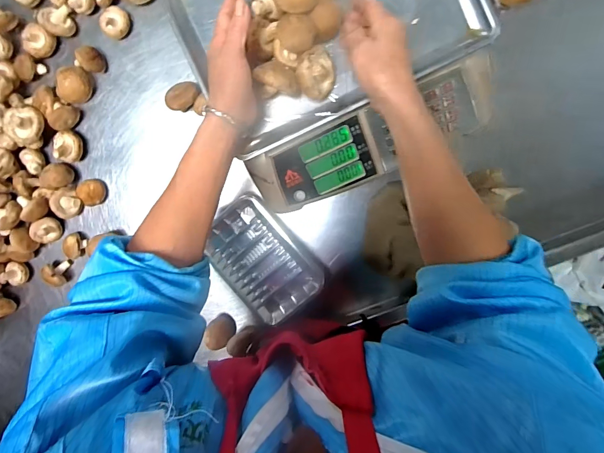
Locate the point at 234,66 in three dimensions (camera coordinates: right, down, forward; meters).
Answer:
(-0.068, -0.159, 0.344)

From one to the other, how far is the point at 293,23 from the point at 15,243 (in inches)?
21.17

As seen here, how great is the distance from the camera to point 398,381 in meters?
0.298

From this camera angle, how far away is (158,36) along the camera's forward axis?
0.536 m

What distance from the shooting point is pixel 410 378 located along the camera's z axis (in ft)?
0.969

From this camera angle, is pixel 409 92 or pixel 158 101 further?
pixel 158 101

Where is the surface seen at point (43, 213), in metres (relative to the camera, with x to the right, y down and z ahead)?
(-0.414, -0.022, 0.546)

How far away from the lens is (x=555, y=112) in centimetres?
56.3

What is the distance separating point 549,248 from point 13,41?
2.883 ft

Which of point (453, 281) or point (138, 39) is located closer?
point (453, 281)

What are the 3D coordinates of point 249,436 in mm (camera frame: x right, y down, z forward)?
(-36, 137, 250)

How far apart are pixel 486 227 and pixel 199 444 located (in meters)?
0.297

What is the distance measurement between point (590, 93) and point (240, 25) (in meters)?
0.529

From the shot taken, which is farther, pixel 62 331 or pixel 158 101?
pixel 158 101

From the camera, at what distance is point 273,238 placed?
557 millimetres

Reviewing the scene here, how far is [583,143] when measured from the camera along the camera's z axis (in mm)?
584

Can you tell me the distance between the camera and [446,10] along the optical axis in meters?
0.420

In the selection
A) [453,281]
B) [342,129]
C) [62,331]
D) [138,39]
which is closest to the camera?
[62,331]

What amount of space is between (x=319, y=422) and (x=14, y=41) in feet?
2.294

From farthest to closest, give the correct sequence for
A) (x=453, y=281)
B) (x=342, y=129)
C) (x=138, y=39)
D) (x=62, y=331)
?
(x=138, y=39) > (x=342, y=129) > (x=453, y=281) > (x=62, y=331)

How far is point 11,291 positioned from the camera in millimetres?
606

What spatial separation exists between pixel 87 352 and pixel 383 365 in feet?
0.764

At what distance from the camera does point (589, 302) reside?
1317 millimetres
